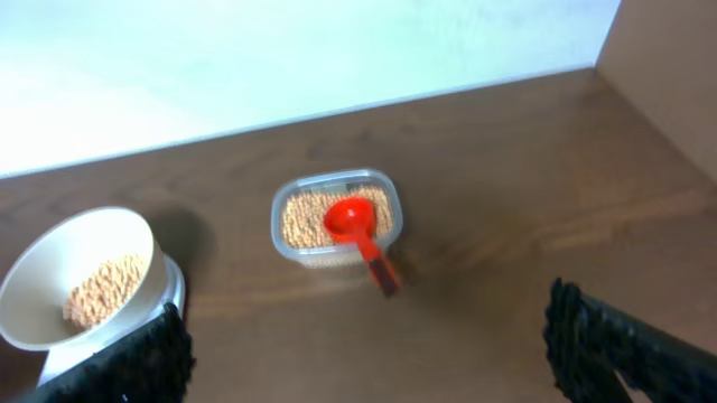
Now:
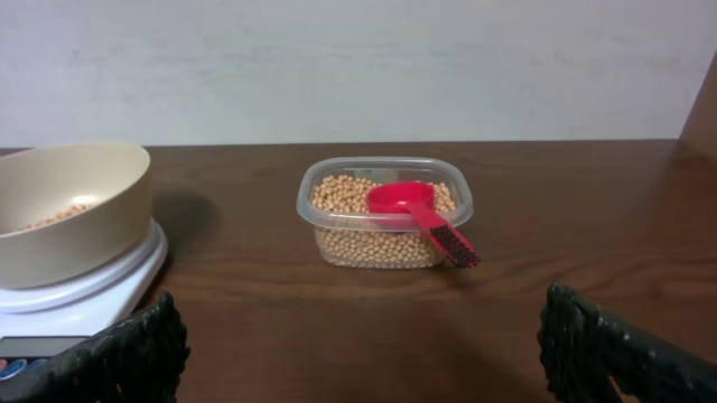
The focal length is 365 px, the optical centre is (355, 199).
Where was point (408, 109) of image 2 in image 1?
[350, 82]
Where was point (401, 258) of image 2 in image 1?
[356, 260]
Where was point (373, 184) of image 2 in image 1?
[327, 196]
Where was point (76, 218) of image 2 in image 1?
[126, 309]
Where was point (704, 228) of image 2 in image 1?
[584, 181]
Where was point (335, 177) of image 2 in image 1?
[296, 197]
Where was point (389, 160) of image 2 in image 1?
[337, 176]
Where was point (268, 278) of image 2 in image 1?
[264, 287]
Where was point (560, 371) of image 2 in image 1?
on the gripper
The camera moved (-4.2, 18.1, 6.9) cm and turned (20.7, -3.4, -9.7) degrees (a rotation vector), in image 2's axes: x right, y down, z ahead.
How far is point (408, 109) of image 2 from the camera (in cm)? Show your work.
In image 1: (350, 82)
Lens distortion: small
Corrected for the turn = (350, 82) rotated by (-20.7, 3.4, 9.7) degrees = (380, 220)
Disparity in y = 220 - 109 = 111 px
Pixels from centre = 220 - 199 = 21 px
Depth = (focal length * move down - pixels from centre * move ahead) / disparity = (365 * 18.1 - 21 * 6.9) / 111 = (6606.5 - 144.9) / 111 = 6461.6 / 111 = 58.2 cm
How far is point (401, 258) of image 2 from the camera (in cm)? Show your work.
In image 1: (356, 260)
Lens distortion: small
Corrected for the turn = (356, 260) rotated by (-20.7, 3.4, 9.7) degrees = (355, 412)
Disparity in y = 412 - 258 = 154 px
Pixels from centre = 412 - 199 = 213 px
Depth = (focal length * move down - pixels from centre * move ahead) / disparity = (365 * 18.1 - 213 * 6.9) / 154 = (6606.5 - 1469.7) / 154 = 5136.8 / 154 = 33.4 cm
